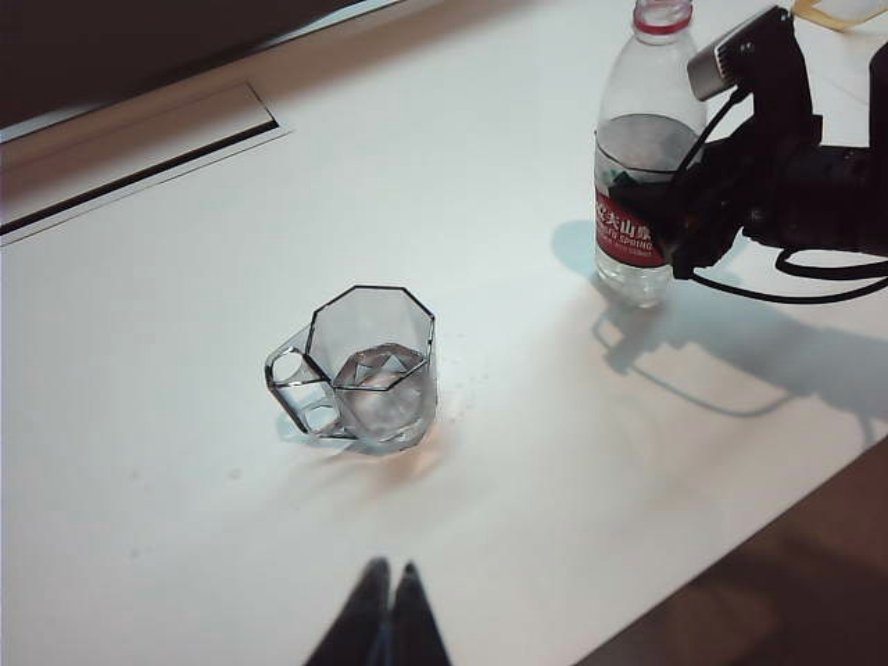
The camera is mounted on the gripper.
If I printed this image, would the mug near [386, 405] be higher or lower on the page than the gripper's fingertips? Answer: higher
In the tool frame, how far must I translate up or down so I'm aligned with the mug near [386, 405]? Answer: down by 5.8 in
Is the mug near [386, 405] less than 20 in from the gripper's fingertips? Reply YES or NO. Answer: YES
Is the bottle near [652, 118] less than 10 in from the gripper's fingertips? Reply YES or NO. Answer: NO
